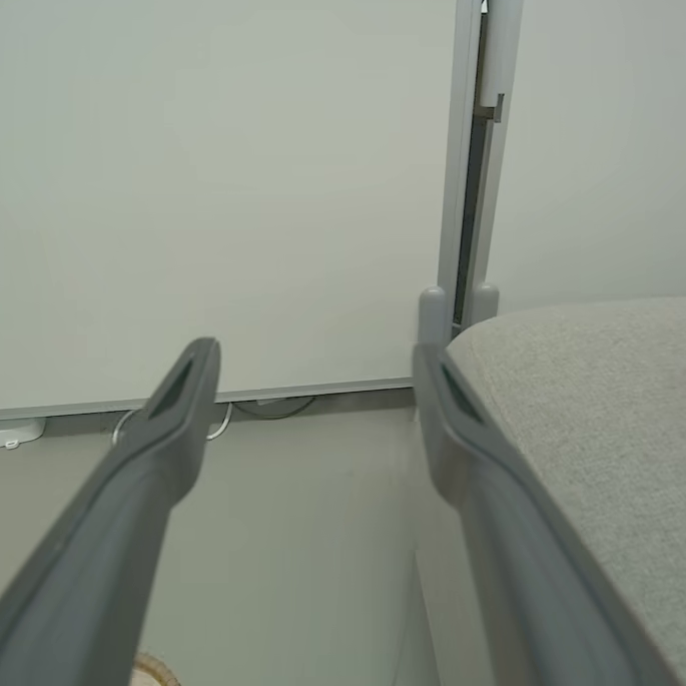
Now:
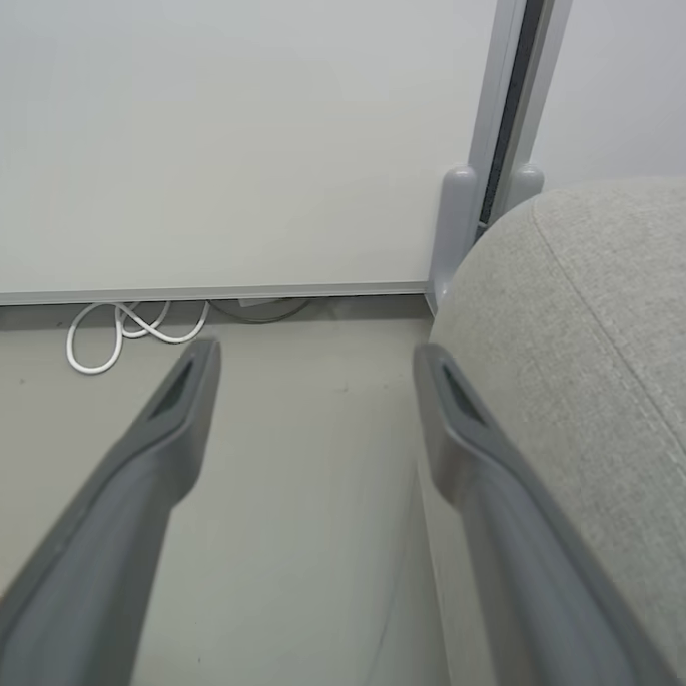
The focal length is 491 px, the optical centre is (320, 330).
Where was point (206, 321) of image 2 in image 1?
[230, 420]
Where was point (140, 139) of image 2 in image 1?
[179, 280]
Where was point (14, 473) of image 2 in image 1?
hidden
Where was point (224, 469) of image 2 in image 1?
[253, 547]
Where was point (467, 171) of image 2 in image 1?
[437, 290]
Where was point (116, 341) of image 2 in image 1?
hidden
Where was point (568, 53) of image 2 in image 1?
[503, 200]
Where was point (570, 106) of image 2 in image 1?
[511, 236]
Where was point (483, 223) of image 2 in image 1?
[456, 324]
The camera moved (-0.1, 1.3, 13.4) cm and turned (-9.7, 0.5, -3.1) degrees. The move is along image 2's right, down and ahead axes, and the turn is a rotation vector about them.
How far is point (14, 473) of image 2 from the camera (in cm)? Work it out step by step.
Match in image 1: hidden, so can't triangulate
Estimated depth: about 53.9 cm
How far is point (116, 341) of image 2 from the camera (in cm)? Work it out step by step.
Match in image 1: hidden, so can't triangulate
Estimated depth: about 70.6 cm
